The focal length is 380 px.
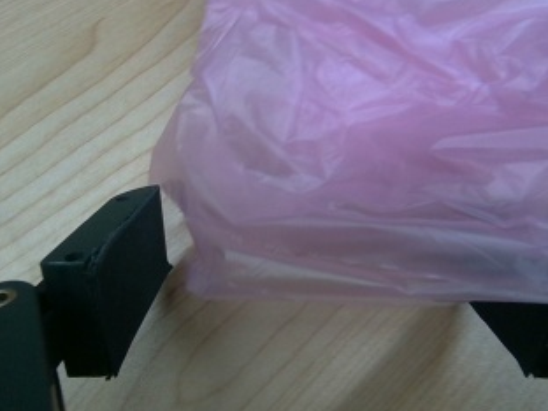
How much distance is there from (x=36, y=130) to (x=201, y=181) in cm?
7.3

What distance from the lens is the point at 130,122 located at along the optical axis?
0.127 m

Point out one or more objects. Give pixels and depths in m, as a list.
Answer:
- pink bag [403, 158]: 0.096 m

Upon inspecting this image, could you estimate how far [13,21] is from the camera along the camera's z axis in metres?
0.149

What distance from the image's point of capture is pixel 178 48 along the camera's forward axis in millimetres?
140

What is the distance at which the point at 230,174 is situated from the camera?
0.095 meters

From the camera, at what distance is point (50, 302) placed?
0.062 meters

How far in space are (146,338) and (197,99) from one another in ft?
0.217

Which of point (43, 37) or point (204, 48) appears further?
point (43, 37)

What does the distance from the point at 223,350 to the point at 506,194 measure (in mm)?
78

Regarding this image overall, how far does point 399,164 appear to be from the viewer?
0.313 feet

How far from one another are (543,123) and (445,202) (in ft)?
0.118

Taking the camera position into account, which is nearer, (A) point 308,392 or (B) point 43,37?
(A) point 308,392

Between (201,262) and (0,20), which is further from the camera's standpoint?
(0,20)

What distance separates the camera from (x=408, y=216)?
0.089 m

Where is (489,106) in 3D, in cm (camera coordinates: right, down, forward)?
(5.7, -2.6, 10.1)

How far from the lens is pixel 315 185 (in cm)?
9.3

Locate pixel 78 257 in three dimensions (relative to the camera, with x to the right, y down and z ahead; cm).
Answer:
(-3.3, 0.9, 6.3)
